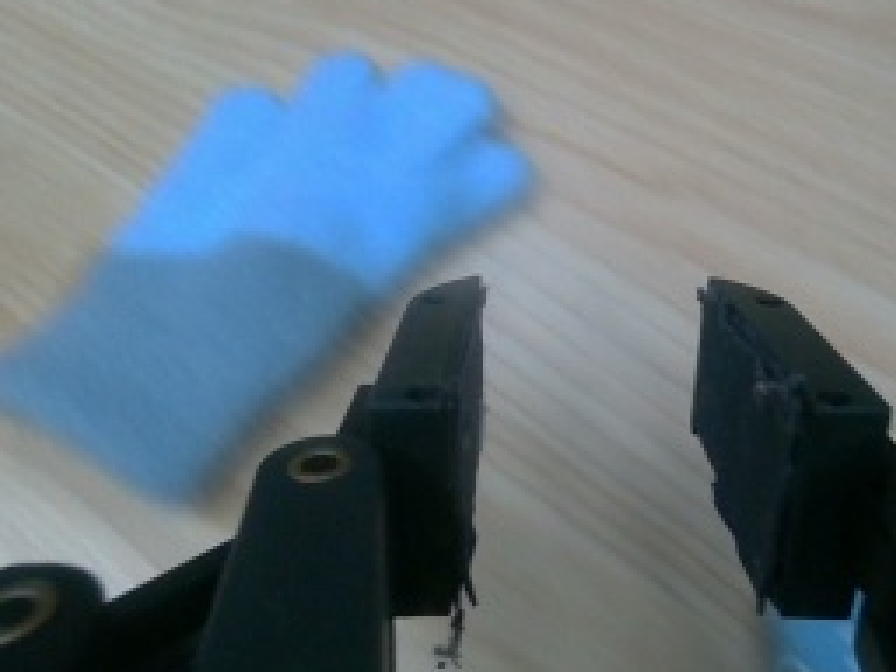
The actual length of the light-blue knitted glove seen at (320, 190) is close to 5.1 inches.
